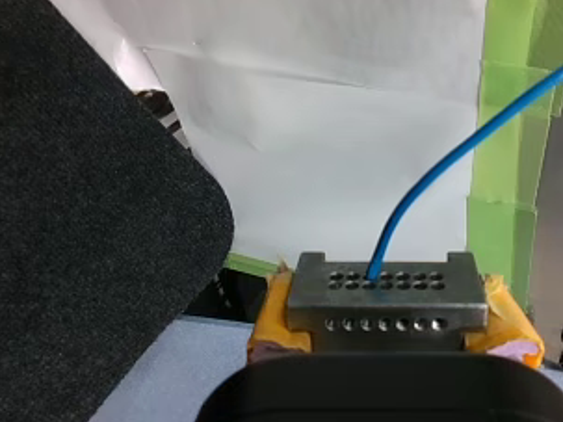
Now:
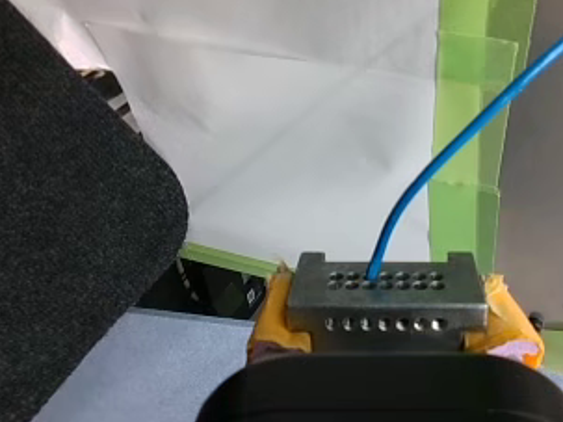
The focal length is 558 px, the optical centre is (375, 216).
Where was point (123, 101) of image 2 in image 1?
[174, 119]
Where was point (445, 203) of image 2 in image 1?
[482, 219]
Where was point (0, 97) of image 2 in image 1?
[64, 117]
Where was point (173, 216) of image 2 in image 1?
[220, 228]
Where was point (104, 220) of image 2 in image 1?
[157, 232]
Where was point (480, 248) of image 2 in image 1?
[516, 263]
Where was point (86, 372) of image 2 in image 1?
[133, 376]
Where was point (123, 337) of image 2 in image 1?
[170, 342]
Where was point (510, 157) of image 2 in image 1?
[547, 177]
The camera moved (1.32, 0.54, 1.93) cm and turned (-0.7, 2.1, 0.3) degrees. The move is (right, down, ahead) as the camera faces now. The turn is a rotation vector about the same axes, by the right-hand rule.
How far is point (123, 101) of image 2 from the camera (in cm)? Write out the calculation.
Match in image 1: (174, 119)
Lens distortion: small
Without the rotation = (174, 119) rotated by (0.7, -2.1, -0.3) degrees = (150, 112)
Parallax in x = 150 - 123 = 27 px
Pixels from centre = 150 - 375 = -225 px
Depth = (focal length * move right - pixels from centre * move ahead) / parallax = (558 * 1.32 - (-225) * 1.93) / 27 = (736.56 - (-434.25)) / 27 = 1170.81 / 27 = 43.4 cm
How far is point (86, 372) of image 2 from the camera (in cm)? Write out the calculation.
Match in image 1: (133, 376)
Lens distortion: small
Without the rotation = (133, 376) rotated by (0.7, -2.1, -0.3) degrees = (110, 373)
Parallax in x = 110 - 86 = 24 px
Pixels from centre = 110 - 375 = -265 px
Depth = (focal length * move right - pixels from centre * move ahead) / parallax = (558 * 1.32 - (-265) * 1.93) / 24 = (736.56 - (-511.45)) / 24 = 1248.01 / 24 = 52.0 cm
